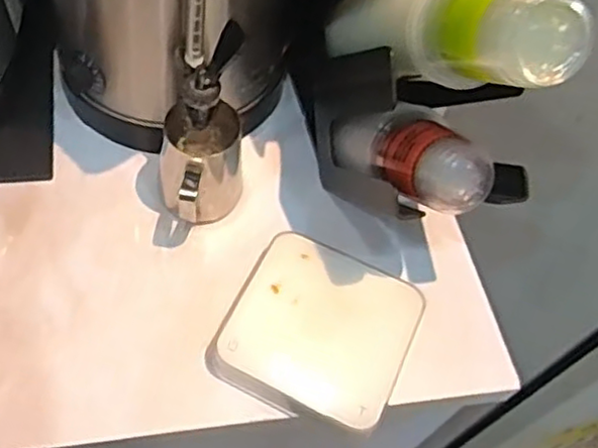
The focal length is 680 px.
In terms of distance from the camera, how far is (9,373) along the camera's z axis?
0.599 m

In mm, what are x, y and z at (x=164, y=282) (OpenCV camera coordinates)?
(-136, 58, 673)

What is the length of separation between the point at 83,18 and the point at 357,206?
0.353 metres

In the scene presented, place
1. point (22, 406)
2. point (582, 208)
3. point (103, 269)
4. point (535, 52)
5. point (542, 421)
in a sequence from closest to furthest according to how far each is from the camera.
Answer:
point (535, 52) → point (22, 406) → point (103, 269) → point (582, 208) → point (542, 421)

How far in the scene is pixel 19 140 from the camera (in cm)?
71.7

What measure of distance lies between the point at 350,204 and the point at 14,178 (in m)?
0.366

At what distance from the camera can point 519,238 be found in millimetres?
877

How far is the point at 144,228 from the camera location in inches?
27.62

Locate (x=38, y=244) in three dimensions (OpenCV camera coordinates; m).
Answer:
(-0.266, 0.021, 0.673)

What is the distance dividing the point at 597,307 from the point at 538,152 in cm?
18.5

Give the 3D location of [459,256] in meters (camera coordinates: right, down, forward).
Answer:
(0.164, 0.034, 0.733)

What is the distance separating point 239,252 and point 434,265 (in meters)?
0.204

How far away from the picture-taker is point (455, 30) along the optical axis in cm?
49.3

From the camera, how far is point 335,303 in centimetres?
65.3

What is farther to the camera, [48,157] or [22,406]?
[48,157]

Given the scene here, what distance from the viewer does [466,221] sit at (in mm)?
945

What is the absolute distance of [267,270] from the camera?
0.656 meters

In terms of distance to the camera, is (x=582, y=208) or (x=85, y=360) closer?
(x=85, y=360)

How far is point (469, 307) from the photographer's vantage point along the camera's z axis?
711 millimetres

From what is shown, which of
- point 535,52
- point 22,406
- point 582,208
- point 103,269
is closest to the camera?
point 535,52

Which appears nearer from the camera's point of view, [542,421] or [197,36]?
[197,36]

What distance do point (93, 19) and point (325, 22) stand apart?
0.239m

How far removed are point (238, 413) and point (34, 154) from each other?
35.7 cm
